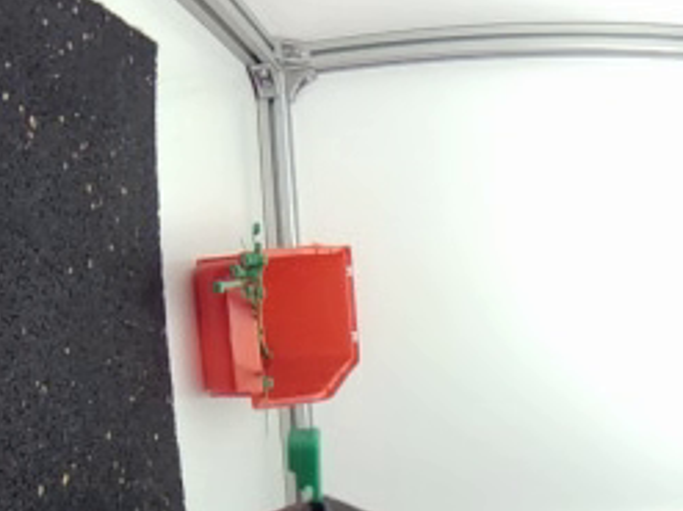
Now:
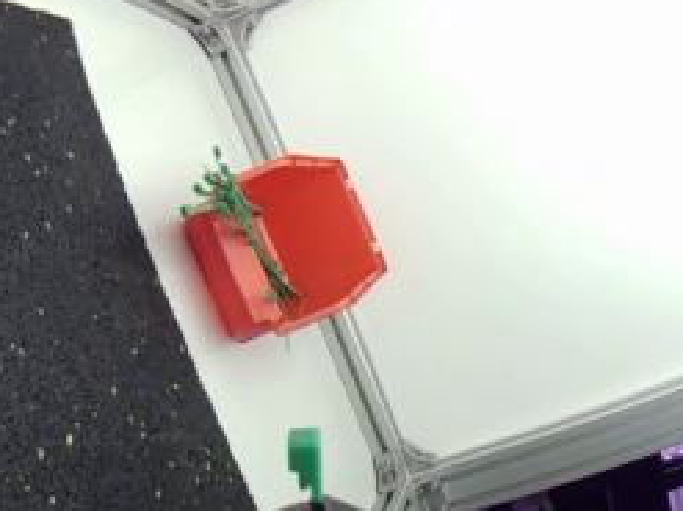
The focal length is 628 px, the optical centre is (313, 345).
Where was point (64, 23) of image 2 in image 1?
[151, 46]
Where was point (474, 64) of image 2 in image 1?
[497, 192]
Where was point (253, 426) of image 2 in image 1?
[206, 482]
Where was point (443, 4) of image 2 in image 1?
[490, 125]
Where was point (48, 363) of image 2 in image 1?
[62, 402]
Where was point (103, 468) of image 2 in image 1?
[85, 509]
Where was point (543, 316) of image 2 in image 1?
[482, 438]
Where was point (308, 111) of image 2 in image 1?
[333, 180]
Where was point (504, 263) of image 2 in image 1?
[463, 381]
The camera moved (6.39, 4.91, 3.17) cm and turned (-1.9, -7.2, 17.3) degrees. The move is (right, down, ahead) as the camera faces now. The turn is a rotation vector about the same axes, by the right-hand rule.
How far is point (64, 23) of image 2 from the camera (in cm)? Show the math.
In image 1: (151, 46)
Lens distortion: too large to triangulate
Estimated depth ~ 45.5 cm
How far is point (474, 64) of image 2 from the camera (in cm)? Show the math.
In image 1: (497, 192)
Lens distortion: too large to triangulate
Estimated depth ~ 74.2 cm
